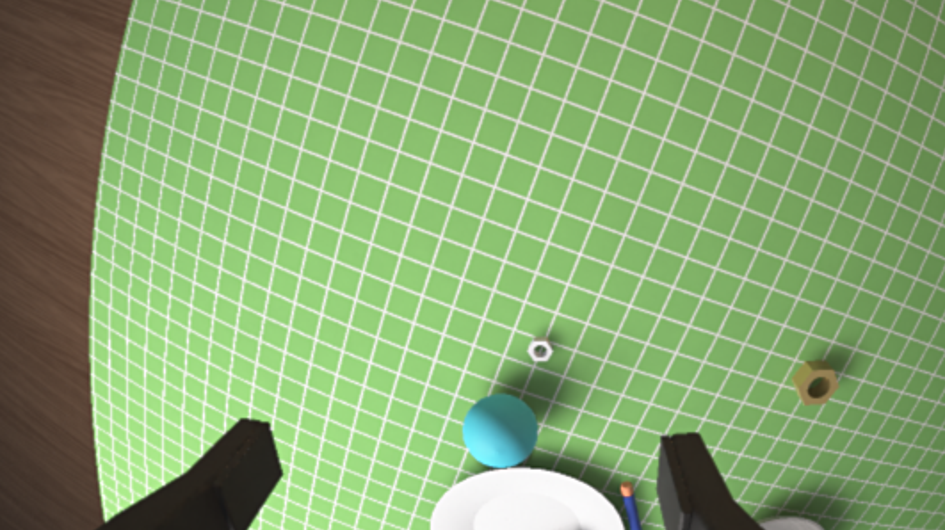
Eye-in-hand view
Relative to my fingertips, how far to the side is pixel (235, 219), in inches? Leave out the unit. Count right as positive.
-9.1
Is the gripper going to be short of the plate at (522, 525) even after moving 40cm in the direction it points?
no
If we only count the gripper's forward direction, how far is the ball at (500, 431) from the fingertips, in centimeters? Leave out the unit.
24.0
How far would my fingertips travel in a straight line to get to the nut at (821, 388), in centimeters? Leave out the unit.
39.6
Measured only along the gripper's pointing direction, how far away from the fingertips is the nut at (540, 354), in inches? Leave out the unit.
11.3
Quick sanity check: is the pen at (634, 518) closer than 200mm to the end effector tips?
no
